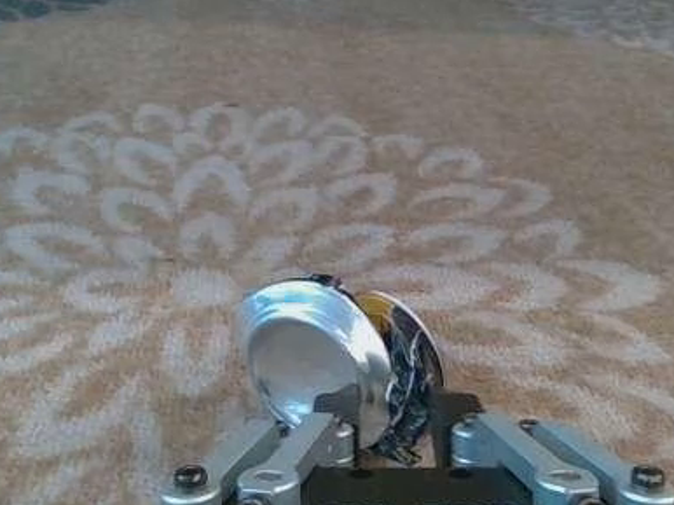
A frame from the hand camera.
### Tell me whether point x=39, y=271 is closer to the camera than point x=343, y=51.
Yes

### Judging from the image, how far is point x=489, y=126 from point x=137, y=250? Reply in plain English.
Point x=489, y=126 and point x=137, y=250 are 27.9 centimetres apart.

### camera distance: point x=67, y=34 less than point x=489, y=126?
No

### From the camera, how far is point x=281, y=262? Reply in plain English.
Along the camera's viewing axis, point x=281, y=262 is 34.7 centimetres out.

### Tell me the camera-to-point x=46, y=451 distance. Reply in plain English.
From the viewpoint of this photo, point x=46, y=451 is 24.4 centimetres away.

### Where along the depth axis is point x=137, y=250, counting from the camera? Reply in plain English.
From the lens, point x=137, y=250 is about 34.8 centimetres away.

